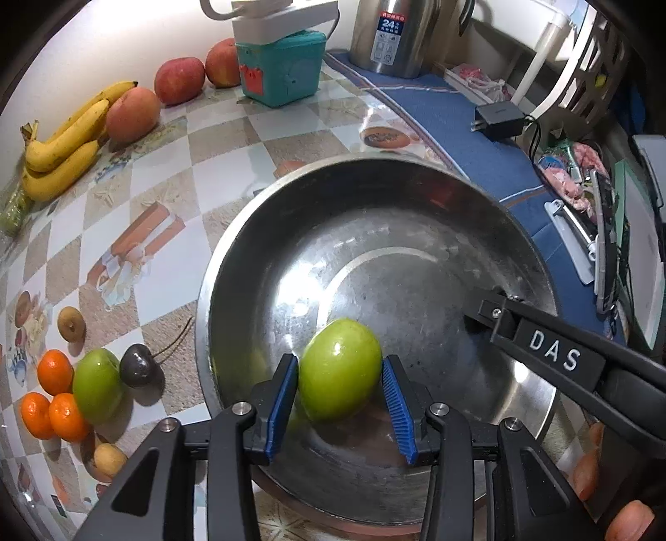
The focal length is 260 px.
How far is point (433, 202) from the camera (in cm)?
17.8
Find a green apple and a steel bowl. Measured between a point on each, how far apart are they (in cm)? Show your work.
Green apple: at (341, 363), depth ≈ 10.3 cm
Steel bowl: at (382, 239), depth ≈ 17.5 cm
Gap across the image ≈ 7.3 cm
Depth gap = 17.5 - 10.3 = 7.2 cm
Total distance = sqrt(gap across the image^2 + depth gap^2) = sqrt(7.3^2 + 7.2^2) = 10.3 cm
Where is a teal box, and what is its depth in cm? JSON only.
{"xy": [274, 81], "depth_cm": 19.0}
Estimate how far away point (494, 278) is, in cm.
17.4
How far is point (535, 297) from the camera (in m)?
0.153
